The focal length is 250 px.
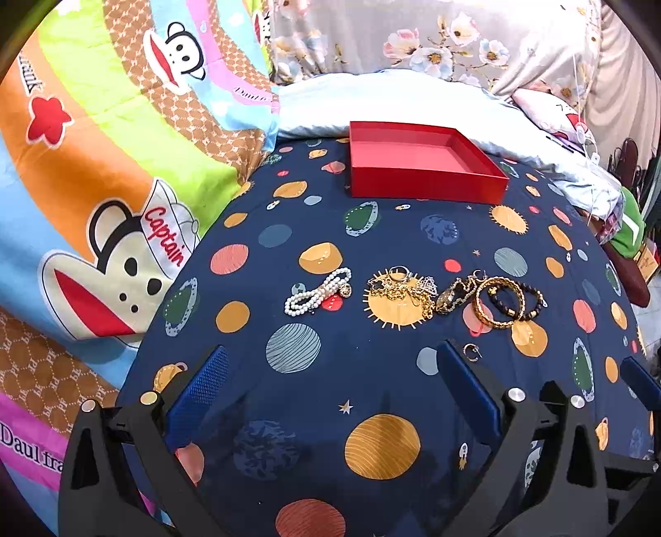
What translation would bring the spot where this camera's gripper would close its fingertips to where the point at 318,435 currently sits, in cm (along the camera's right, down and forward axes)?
(-0.9, 8.5, 2.4)

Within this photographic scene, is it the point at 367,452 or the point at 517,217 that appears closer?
the point at 367,452

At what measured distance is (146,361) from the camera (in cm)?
19.2

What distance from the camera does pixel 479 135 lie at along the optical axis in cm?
47.4

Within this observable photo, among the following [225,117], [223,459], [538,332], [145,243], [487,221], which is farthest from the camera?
[225,117]

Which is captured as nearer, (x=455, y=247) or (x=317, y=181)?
(x=455, y=247)

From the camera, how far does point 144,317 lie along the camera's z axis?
22.3 cm

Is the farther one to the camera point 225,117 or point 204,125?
point 225,117

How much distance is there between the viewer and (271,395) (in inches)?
6.94

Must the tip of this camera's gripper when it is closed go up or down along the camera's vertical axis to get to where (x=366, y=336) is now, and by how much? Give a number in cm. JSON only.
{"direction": "down", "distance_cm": 2.3}

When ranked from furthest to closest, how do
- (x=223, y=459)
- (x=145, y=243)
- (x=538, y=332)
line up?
(x=145, y=243), (x=538, y=332), (x=223, y=459)

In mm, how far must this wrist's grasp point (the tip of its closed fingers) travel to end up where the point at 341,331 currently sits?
86

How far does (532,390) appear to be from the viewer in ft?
0.506

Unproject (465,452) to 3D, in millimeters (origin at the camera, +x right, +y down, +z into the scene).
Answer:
(101, 139, 133)

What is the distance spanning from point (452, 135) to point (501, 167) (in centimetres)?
13.0

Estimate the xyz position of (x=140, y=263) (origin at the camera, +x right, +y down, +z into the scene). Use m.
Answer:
(-0.222, -0.006, 0.236)

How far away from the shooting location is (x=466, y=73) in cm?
85.5

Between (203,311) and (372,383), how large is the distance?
0.574ft

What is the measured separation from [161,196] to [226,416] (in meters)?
0.246

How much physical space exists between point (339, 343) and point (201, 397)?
13.8cm

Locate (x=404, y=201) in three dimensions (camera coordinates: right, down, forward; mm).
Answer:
(102, -92, 334)

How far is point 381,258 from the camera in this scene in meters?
0.269

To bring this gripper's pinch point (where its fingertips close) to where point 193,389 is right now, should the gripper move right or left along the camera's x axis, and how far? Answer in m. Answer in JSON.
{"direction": "left", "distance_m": 0.050}

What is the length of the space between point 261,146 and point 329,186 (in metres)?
0.188

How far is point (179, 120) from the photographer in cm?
32.3

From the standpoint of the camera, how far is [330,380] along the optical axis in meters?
0.184

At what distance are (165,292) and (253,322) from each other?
0.131 meters
